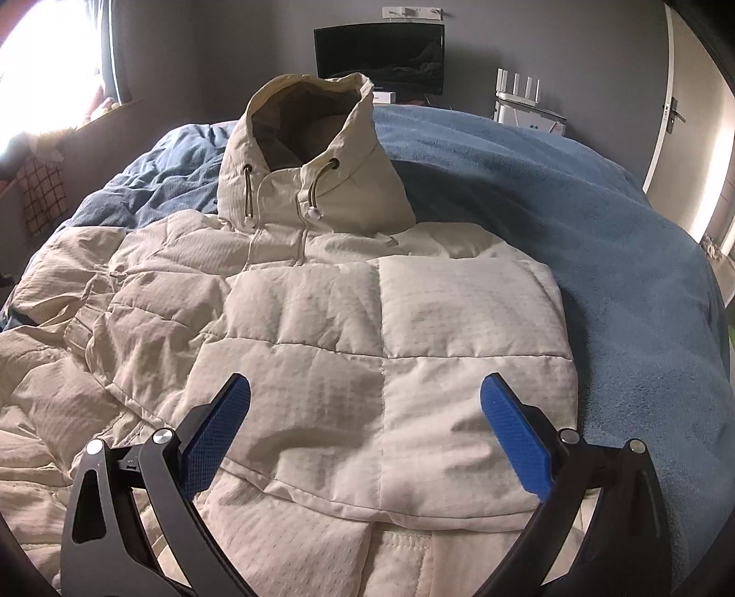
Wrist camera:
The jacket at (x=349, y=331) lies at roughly 7 in from the camera.
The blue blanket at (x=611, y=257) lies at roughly 10 in from the camera.
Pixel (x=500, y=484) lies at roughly 4 in from the camera.
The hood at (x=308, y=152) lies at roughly 14 in from the camera.
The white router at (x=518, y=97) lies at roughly 41 in from the camera.
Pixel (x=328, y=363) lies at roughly 6 in from the camera.
